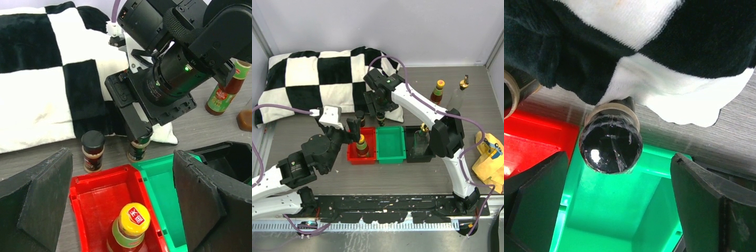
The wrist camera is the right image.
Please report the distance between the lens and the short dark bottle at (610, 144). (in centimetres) 14.2 cm, roughly.
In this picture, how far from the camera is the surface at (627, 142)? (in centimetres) The depth is 14.2 cm.
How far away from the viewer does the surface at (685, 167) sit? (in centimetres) It's 11.6 cm away.
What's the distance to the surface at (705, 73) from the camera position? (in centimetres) Looks like 13.1 cm.
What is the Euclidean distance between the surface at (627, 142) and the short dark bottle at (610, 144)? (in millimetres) I'd say 11 mm.
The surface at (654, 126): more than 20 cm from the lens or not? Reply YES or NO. YES
